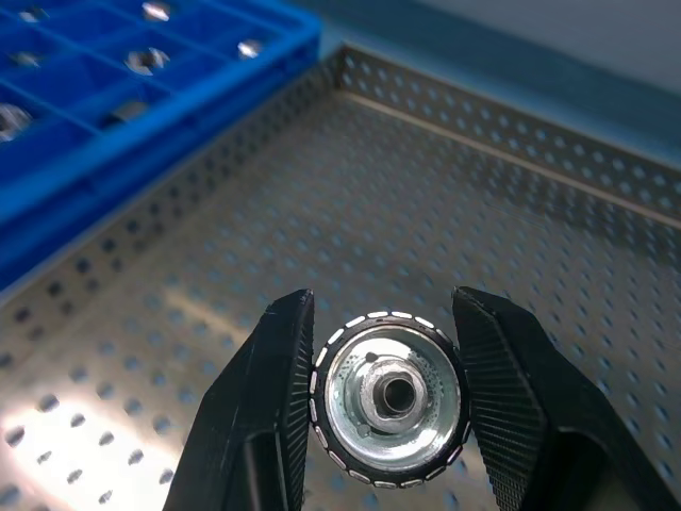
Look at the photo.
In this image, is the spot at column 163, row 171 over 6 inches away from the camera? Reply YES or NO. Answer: YES.
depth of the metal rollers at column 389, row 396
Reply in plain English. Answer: Approximately 3.4 inches.
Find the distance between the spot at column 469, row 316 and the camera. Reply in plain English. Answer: Somewhere near 3.4 inches.
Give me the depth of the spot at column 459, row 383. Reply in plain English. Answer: Its depth is about 3.4 inches.
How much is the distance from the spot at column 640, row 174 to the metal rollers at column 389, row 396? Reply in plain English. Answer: Just about 13.2 inches.
